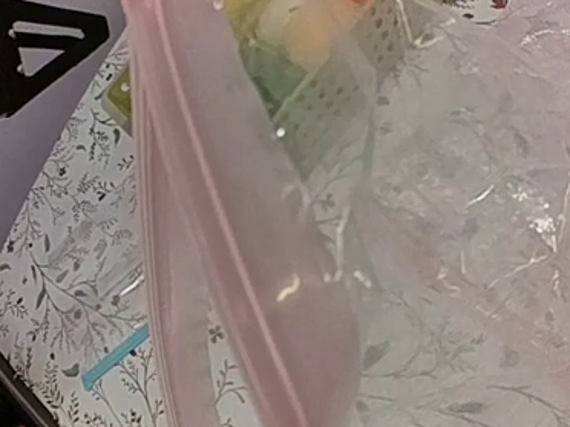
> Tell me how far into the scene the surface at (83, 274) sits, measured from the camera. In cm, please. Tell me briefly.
The z-distance from the camera to the surface at (83, 274) is 52.5 centimetres.
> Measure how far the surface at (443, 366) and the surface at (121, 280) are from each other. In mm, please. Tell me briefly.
The distance separating the surface at (443, 366) and the surface at (121, 280) is roughly 315 millimetres.
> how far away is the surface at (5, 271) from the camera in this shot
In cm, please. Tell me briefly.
The depth of the surface at (5, 271) is 60.2 centimetres.
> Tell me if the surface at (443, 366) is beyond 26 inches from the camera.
No.
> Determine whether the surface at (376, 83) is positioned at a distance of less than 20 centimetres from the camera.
No.
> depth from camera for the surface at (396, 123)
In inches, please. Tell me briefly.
Along the camera's viewing axis, the surface at (396, 123) is 16.1 inches out.
